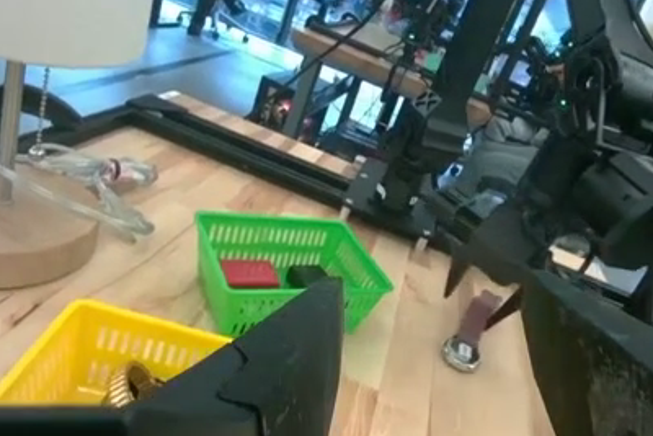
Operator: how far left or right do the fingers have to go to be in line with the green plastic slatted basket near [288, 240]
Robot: The lateral offset of the green plastic slatted basket near [288, 240] from the gripper fingertips is 11.2 centimeters left.
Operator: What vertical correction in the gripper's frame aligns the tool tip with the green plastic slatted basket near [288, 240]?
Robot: The TCP, moving up or down in the end effector's frame to center on the green plastic slatted basket near [288, 240], needs to go 15.4 centimeters down.
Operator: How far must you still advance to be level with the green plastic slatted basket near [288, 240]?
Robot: Along the gripper's pointing direction, the green plastic slatted basket near [288, 240] lies ahead of the fingertips by 37.2 centimeters.
